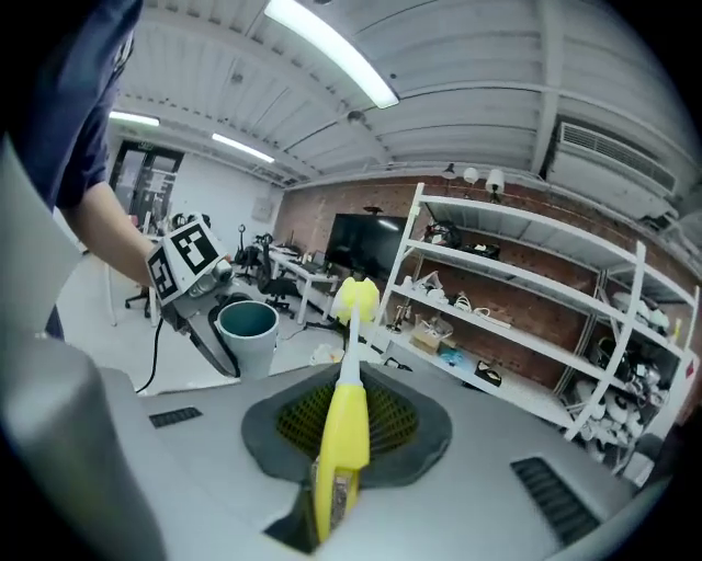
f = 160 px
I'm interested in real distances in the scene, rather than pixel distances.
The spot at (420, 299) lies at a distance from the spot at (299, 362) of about 1.29 metres.
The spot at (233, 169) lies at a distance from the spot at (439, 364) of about 5.63 metres.
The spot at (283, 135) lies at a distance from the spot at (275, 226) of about 2.80 metres.
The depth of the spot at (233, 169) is 3.29 metres.
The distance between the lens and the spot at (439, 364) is 1.09 metres.
